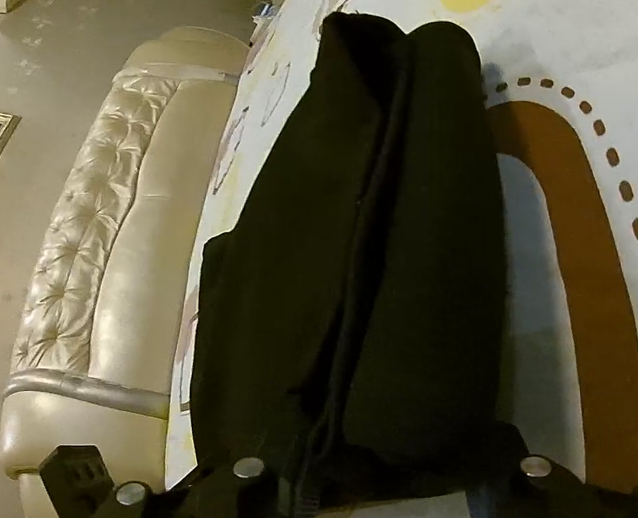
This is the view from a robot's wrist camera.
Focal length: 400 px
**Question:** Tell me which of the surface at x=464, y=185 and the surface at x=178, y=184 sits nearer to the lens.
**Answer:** The surface at x=464, y=185.

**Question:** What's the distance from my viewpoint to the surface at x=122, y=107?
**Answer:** Roughly 141.5 centimeters.

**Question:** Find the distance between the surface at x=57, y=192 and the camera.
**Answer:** I'd say 141.5 centimeters.

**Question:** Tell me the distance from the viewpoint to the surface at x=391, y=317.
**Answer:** Depth: 9.9 centimeters.

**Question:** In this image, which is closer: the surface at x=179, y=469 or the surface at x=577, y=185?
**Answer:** It looks like the surface at x=577, y=185 is nearer.

